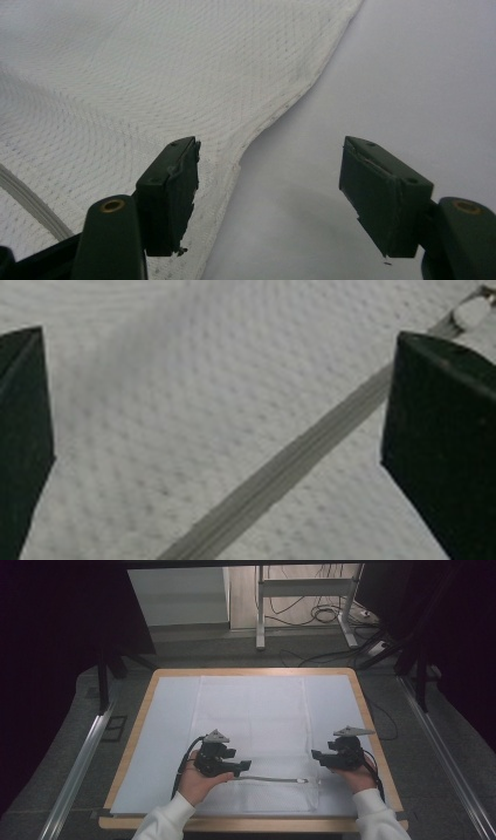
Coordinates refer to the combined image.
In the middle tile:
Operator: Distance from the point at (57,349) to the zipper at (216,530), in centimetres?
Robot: 7.2 cm
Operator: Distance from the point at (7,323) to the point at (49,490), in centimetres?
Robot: 5.5 cm
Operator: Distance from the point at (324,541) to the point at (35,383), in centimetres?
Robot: 11.8 cm
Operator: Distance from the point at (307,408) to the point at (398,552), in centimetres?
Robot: 5.4 cm
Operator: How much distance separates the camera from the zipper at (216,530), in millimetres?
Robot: 181 mm
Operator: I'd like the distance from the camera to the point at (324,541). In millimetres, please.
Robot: 194 mm
